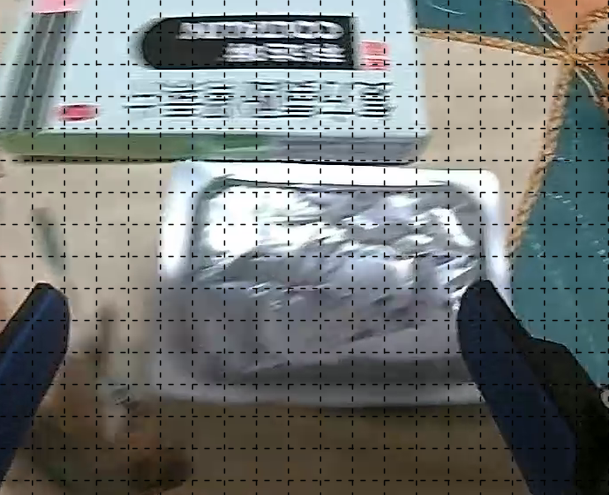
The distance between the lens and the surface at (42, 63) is fourteen centimetres.
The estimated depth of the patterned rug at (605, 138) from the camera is sixteen centimetres.
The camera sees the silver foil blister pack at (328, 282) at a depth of fourteen centimetres.
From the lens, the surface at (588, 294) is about fifteen centimetres away.
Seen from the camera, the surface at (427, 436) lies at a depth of fourteen centimetres.
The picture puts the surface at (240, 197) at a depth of fifteen centimetres.
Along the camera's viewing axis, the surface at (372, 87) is fourteen centimetres out.
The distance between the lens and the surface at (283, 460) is fourteen centimetres.
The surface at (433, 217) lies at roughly fifteen centimetres from the camera.
